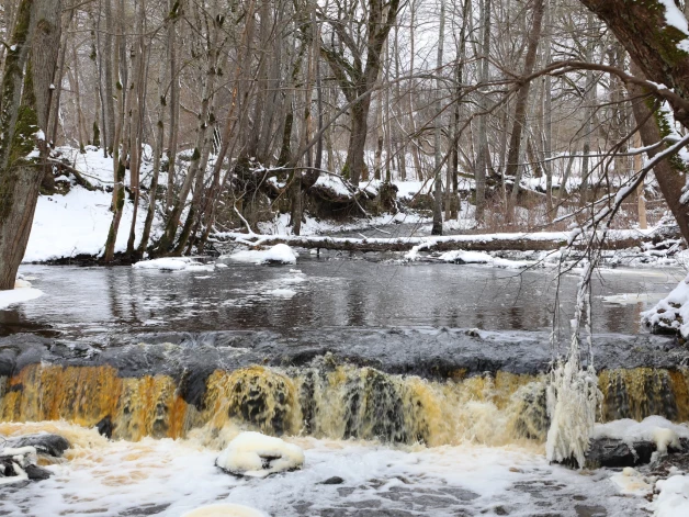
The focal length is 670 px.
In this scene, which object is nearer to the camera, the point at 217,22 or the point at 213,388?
the point at 213,388

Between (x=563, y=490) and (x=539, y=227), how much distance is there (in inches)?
78.7

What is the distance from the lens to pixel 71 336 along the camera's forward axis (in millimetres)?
7410

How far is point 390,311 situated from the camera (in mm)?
9219

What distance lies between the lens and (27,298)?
380 inches

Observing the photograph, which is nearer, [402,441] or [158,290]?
[402,441]

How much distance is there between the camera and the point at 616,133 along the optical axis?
5293 millimetres

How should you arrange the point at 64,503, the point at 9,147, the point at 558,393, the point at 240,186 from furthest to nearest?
the point at 240,186
the point at 9,147
the point at 558,393
the point at 64,503

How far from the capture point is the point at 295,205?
63.5 ft

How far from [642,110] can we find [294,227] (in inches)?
503

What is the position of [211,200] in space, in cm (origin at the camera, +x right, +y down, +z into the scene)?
(-296, -129, 1488)

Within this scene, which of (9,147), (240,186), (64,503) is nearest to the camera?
(64,503)

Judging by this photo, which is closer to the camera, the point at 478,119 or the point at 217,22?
the point at 217,22

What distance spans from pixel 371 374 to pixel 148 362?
221 centimetres

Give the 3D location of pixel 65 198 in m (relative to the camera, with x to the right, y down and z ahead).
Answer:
(-7.62, -1.65, 18.28)

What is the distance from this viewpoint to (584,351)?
6.65 meters

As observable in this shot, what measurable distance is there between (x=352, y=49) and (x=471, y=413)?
49.4ft

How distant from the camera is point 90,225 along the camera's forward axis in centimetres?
1633

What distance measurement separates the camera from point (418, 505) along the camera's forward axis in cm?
479

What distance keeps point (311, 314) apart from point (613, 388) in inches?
159

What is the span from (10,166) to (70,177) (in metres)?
10.00

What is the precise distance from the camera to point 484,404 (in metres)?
6.41

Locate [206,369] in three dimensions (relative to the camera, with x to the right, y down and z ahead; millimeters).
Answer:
(-1343, 1081, 6535)
